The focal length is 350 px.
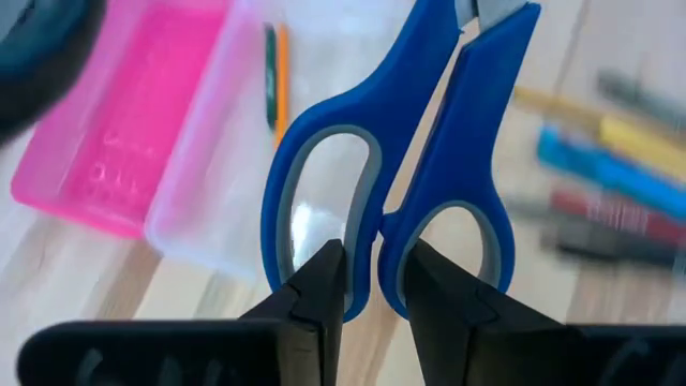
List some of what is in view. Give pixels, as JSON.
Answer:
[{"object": "blue-handled scissors", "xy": [402, 161]}]

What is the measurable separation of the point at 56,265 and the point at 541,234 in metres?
0.356

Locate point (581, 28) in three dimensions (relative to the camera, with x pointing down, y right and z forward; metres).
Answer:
(-0.117, 0.164, 0.239)

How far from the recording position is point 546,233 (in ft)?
0.692

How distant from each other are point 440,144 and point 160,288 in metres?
0.240

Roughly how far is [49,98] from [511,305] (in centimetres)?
39.9

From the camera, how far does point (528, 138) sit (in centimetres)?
22.7

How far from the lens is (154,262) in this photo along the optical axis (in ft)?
0.841

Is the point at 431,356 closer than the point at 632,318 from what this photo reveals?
Yes

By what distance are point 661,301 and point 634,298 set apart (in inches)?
0.52

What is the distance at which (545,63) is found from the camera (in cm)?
23.7

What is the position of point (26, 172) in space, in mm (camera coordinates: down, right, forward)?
(-19, -244, 262)

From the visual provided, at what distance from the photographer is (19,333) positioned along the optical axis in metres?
0.263

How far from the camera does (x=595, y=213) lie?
0.208 meters

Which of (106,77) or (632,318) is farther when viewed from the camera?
(106,77)

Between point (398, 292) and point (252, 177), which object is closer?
point (398, 292)

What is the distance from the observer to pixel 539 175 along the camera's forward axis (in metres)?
0.220

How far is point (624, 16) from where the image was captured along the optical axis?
0.772ft
